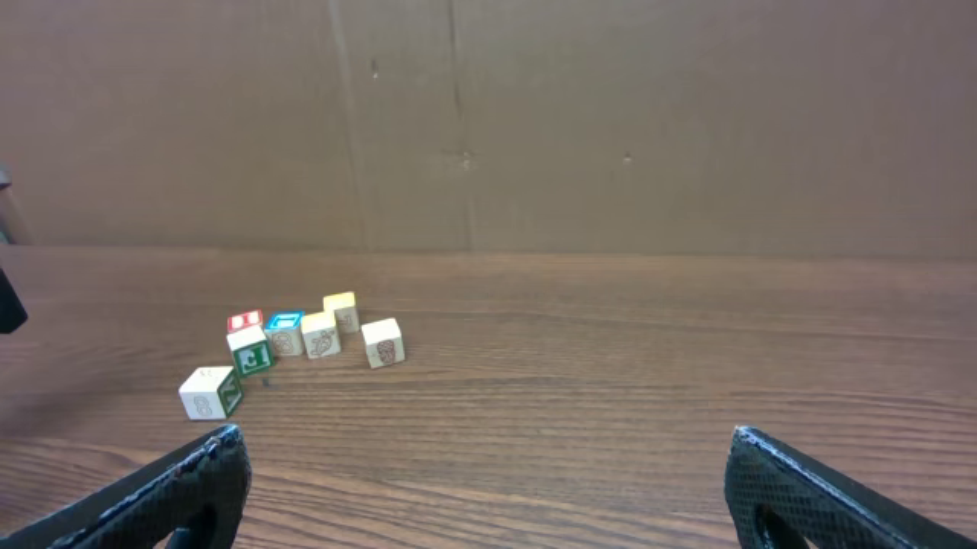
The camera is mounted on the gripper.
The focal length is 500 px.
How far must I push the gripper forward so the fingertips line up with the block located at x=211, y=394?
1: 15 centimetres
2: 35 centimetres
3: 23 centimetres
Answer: 3
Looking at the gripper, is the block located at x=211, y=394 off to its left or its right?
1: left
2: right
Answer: 1
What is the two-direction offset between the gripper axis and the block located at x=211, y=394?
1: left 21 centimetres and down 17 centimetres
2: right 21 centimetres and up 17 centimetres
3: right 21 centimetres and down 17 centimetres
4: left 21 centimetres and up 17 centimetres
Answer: 1
